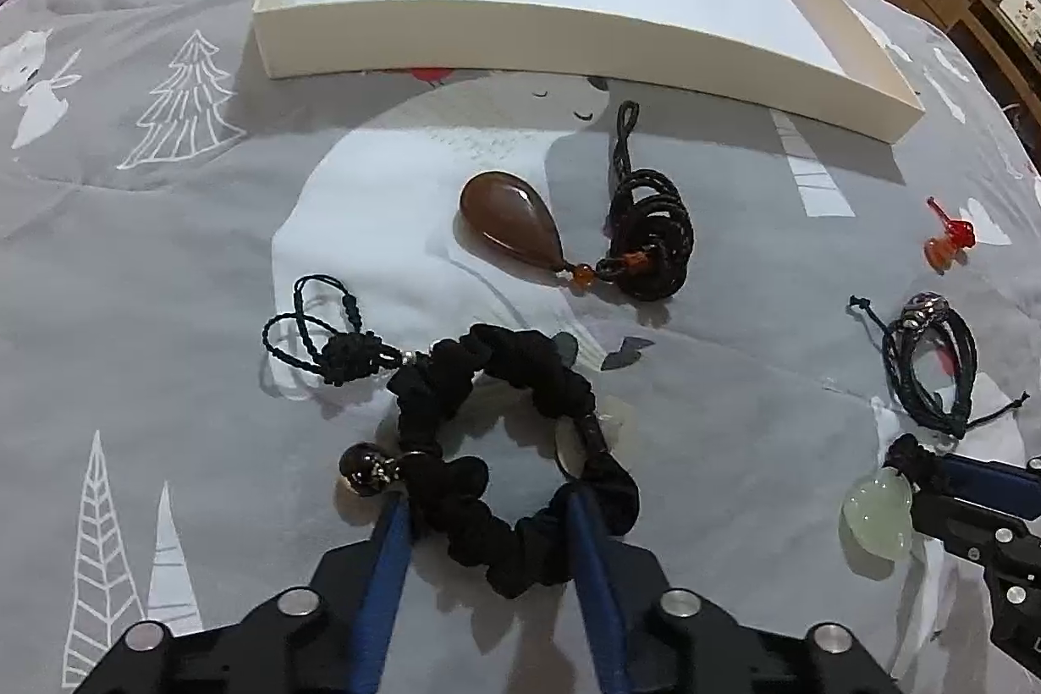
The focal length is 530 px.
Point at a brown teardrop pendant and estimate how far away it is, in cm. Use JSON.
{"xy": [498, 206], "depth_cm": 15.0}
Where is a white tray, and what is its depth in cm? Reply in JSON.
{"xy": [639, 22], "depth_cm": 15.3}
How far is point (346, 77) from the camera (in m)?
0.169
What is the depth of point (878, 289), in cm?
17.5
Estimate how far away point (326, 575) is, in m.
0.086
